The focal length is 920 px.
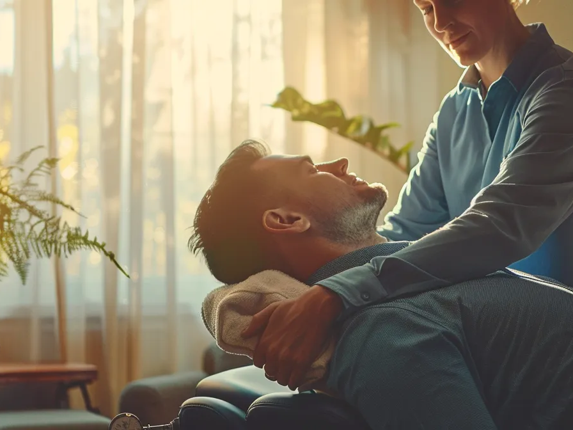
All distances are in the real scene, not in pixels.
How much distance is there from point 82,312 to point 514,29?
2347mm

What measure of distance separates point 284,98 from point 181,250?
0.78 meters

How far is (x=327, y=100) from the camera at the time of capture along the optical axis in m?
3.61

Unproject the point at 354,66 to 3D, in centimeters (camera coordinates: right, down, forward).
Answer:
(31, -67, 414)

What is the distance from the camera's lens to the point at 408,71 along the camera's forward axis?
4257 mm

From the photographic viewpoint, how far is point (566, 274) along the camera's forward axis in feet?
5.22

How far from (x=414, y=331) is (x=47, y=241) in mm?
1168

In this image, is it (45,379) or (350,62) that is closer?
(45,379)

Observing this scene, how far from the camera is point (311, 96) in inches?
159

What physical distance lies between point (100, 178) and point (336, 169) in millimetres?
2259

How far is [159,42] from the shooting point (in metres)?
3.78

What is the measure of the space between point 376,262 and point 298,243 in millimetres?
235

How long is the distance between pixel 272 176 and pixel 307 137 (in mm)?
2513

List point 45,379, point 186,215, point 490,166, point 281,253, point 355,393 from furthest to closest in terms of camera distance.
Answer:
point 186,215 > point 45,379 > point 490,166 > point 281,253 > point 355,393

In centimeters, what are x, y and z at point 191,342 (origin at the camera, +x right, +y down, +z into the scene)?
(-39, 52, 383)

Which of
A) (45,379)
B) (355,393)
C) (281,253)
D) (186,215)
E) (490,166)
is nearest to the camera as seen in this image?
(355,393)

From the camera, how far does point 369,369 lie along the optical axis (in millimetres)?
1136

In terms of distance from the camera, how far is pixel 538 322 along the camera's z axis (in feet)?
4.00

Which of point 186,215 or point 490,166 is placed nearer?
point 490,166

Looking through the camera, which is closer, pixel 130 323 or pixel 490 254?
pixel 490 254

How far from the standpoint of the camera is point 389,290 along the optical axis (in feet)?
4.02

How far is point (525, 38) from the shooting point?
175 centimetres

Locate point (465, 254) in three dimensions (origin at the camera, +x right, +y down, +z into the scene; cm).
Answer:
(25, 5, 125)
